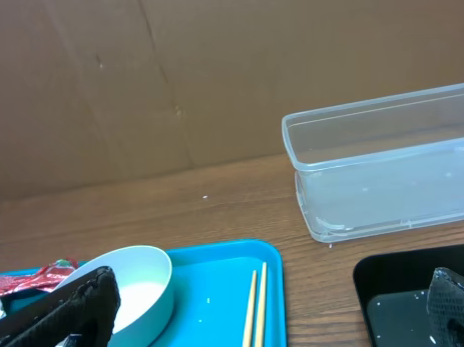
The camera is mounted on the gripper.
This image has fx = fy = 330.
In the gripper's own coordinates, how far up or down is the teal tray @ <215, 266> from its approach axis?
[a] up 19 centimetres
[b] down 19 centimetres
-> b
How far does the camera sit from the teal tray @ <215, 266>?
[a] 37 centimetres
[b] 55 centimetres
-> a
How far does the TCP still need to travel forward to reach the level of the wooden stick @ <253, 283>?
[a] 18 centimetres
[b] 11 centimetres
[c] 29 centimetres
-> a
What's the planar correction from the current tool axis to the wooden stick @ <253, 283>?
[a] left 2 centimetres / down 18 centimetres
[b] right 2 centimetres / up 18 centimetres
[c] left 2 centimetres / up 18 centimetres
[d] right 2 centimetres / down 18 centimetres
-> a
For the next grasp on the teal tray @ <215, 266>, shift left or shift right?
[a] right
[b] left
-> b
